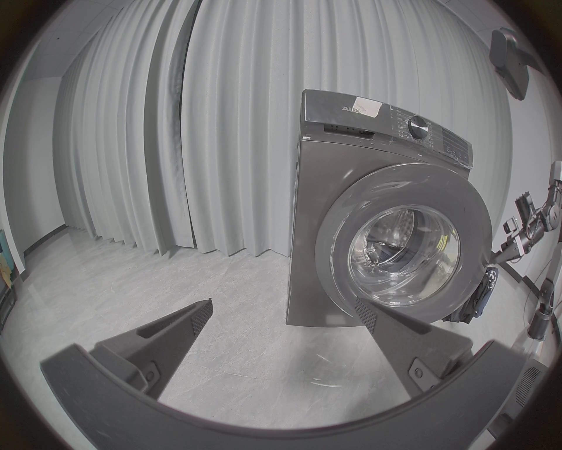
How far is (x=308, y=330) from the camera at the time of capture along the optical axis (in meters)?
0.58

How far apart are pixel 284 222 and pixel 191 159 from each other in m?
0.70

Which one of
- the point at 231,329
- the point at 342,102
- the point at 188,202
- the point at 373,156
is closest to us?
the point at 342,102

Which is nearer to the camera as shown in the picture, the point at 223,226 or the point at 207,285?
the point at 207,285

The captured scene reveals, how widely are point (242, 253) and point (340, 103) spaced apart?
106.2 centimetres

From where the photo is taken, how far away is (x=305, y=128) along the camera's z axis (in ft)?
0.99

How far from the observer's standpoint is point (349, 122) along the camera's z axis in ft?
0.91

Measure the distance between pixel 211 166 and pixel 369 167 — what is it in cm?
84.8

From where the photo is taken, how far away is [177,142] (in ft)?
2.51

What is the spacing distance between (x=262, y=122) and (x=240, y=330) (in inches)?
41.80

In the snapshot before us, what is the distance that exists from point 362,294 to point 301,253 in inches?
10.59

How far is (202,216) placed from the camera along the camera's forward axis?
3.188 ft

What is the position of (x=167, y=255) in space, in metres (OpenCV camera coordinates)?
(-0.880, 0.240, 1.005)

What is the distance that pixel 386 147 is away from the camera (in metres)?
0.29

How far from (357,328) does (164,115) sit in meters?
1.55

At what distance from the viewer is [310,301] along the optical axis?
0.51 metres

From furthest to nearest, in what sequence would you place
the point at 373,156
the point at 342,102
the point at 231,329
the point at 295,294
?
the point at 231,329, the point at 295,294, the point at 373,156, the point at 342,102

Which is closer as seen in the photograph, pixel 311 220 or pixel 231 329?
pixel 311 220

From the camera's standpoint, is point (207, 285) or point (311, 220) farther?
point (207, 285)

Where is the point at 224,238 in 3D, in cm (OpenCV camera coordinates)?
(-38.5, 9.3, 100.7)

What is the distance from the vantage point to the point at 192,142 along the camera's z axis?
2.519 feet

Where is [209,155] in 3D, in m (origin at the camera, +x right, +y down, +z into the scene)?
(-0.430, -0.418, 0.819)

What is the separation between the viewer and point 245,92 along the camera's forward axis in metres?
0.67
